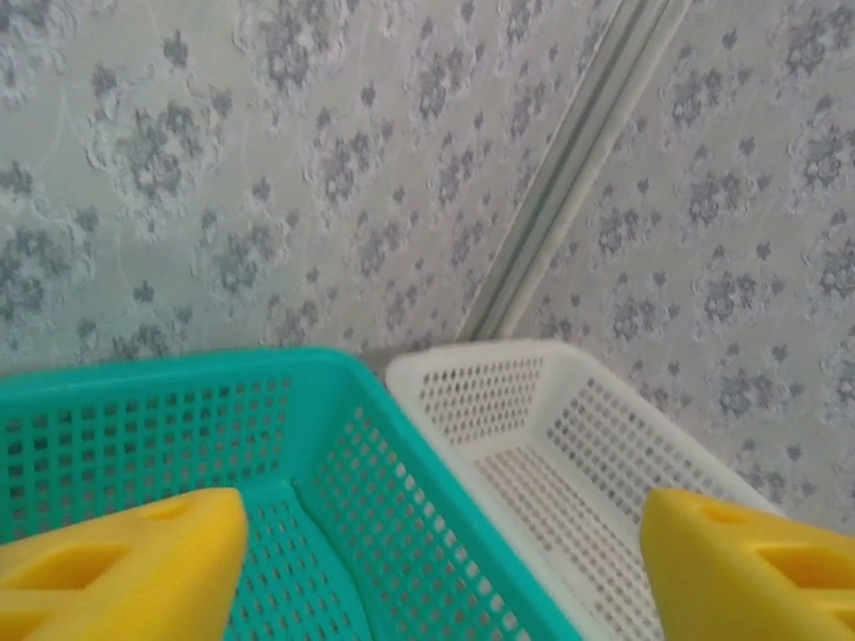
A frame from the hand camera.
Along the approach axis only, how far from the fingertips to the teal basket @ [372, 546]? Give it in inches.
6.9 inches

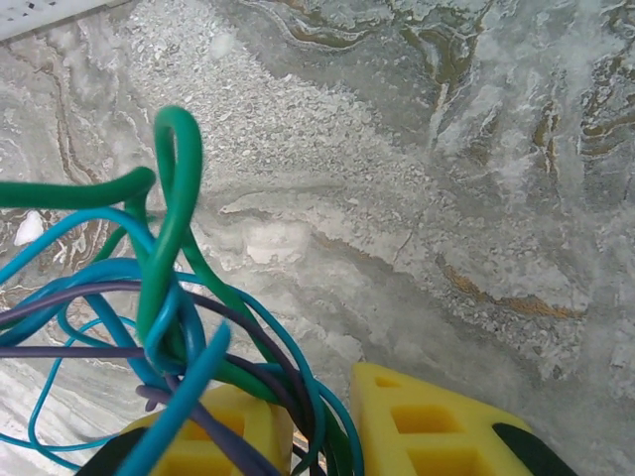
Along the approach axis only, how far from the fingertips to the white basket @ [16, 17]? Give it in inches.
6.0 inches

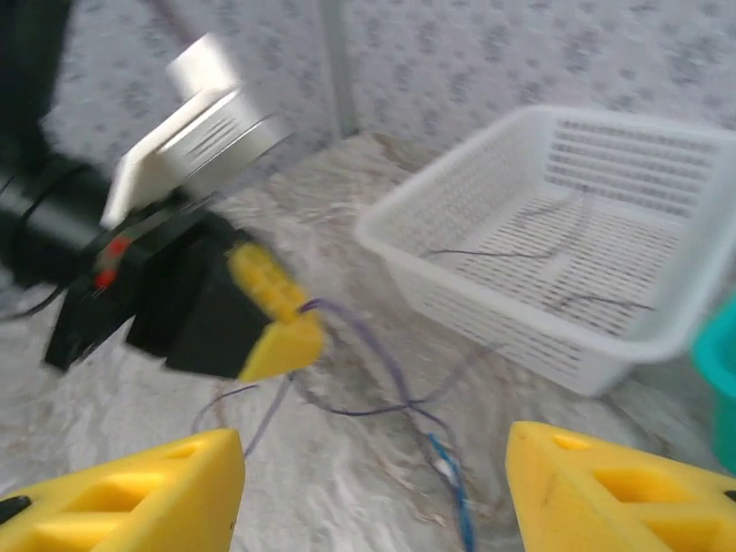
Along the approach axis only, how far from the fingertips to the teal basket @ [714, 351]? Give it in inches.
5.5 inches

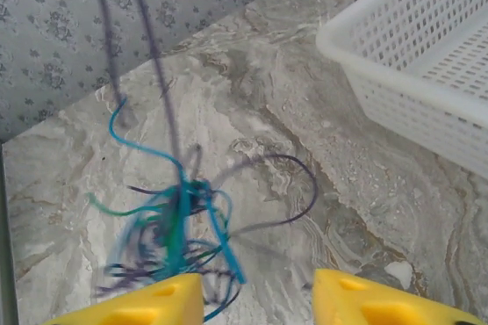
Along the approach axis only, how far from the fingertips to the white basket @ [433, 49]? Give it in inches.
13.4 inches

